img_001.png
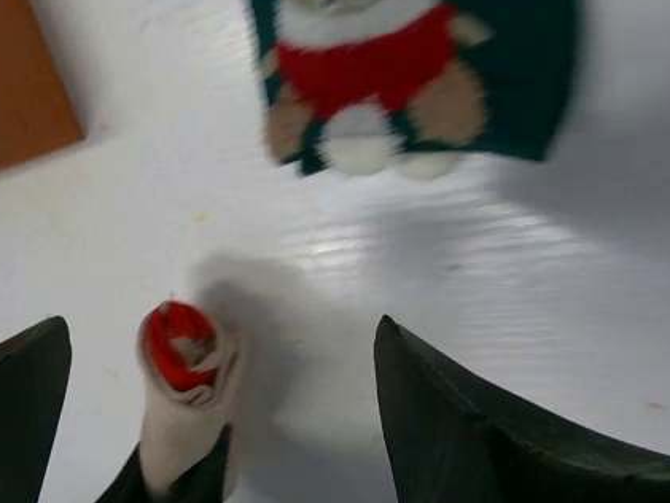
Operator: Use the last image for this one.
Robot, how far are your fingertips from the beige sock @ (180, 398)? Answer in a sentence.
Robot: Distance is 7.6 cm.
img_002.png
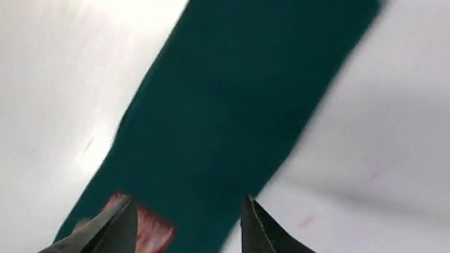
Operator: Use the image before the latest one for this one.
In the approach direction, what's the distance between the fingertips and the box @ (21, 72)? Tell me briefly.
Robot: 12.8 cm along the approach axis.
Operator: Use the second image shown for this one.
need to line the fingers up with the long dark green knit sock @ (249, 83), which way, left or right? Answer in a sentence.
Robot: That's right.
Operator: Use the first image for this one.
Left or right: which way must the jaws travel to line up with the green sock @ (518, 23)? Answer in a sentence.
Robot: It's right for the green sock @ (518, 23).
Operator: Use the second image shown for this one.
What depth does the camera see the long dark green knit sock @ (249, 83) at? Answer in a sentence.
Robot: The long dark green knit sock @ (249, 83) sits about 22.2 cm away.
